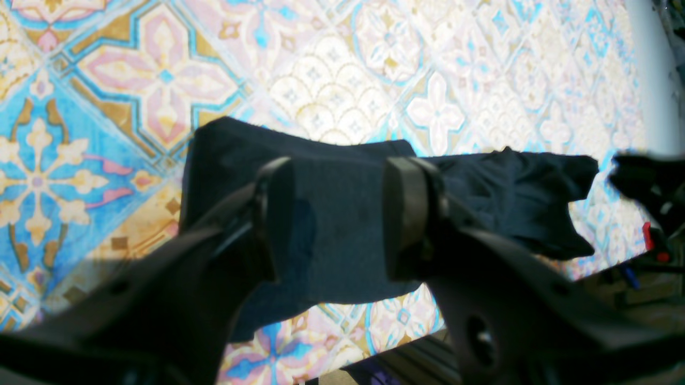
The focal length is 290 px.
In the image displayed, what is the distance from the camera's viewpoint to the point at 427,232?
8.7 centimetres

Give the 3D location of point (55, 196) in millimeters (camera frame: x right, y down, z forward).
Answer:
(-161, 1, 157)

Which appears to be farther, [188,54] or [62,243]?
[188,54]

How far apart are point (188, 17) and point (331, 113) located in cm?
11.8

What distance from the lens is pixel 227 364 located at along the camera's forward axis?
19.4 centimetres

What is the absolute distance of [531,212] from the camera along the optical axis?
1.184 ft

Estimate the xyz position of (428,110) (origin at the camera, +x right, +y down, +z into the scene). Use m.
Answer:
(0.084, -0.088, 0.303)

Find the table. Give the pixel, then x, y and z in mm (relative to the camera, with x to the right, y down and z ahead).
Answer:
(160, 75), at (-120, -77, 185)

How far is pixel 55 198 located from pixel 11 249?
0.032 m

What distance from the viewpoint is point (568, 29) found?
0.470 meters

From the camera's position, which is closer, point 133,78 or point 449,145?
point 133,78

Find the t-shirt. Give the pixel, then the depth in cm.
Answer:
[509,187], 32.3 cm

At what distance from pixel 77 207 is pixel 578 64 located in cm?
66.7

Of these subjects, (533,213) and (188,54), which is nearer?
(188,54)

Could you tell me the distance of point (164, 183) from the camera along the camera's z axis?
183 millimetres

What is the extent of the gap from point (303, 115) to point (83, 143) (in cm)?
13.8

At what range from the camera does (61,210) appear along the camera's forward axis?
0.158 metres

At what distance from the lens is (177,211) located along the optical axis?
18.6 cm

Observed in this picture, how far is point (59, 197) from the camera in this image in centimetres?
15.8
